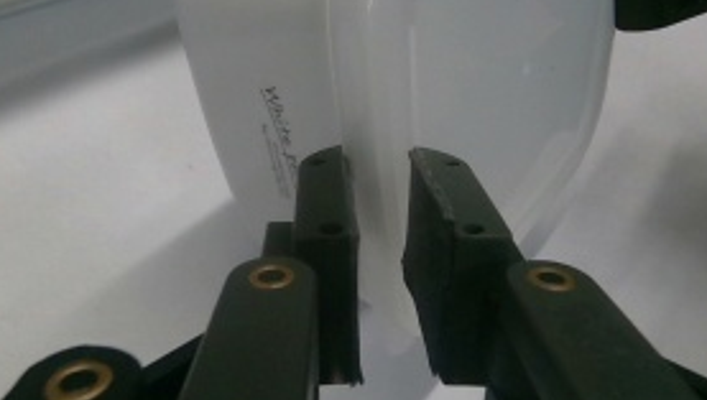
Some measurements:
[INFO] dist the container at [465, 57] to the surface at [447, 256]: 2.9 inches.
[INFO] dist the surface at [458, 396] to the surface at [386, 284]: 3.2 inches.
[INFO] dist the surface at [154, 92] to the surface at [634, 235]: 8.3 inches.
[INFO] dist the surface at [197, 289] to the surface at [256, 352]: 4.6 inches.
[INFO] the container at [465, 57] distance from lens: 5.5 inches.
